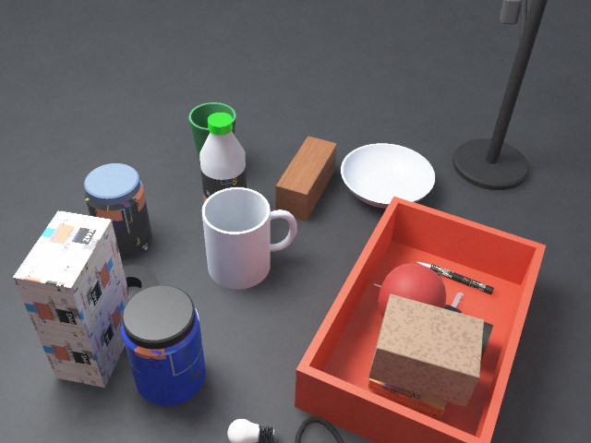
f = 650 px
(1) What's the distance to the block seen at column 306, row 177 from the camera position?
1: 920mm
2: 431mm
Solution: 1
(2) Roughly how far is the jar seen at column 163, row 344 from the block seen at column 306, row 177 in the actual scene?
1: 781mm
2: 1670mm
3: 365mm
Solution: 3
(3) Calculate the distance from the spot at pixel column 192, row 125 to the bulb seen at column 249, row 432.
1: 214mm
2: 102mm
3: 930mm
4: 446mm
Solution: 4
(4) Is the separation between the jar seen at column 163, row 344 and the camera under 900mm?
1: Yes
2: No
Solution: 1
